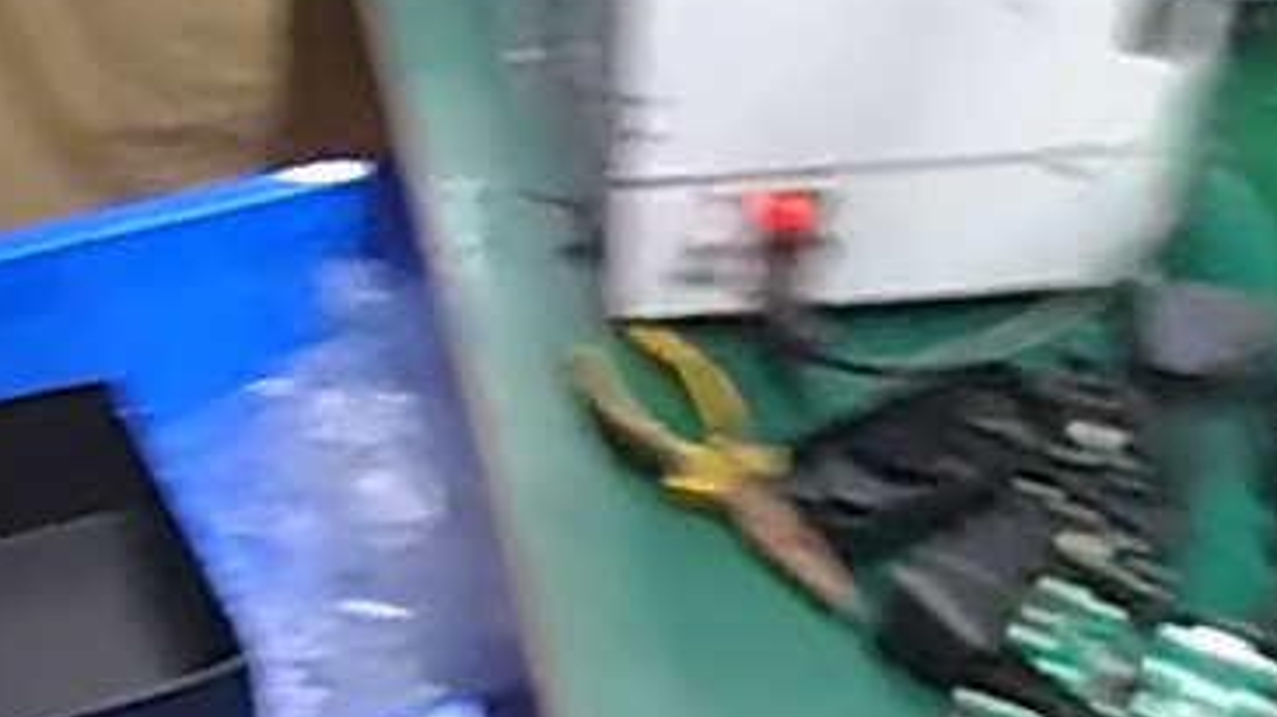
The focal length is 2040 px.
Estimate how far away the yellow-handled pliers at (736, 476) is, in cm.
74.0
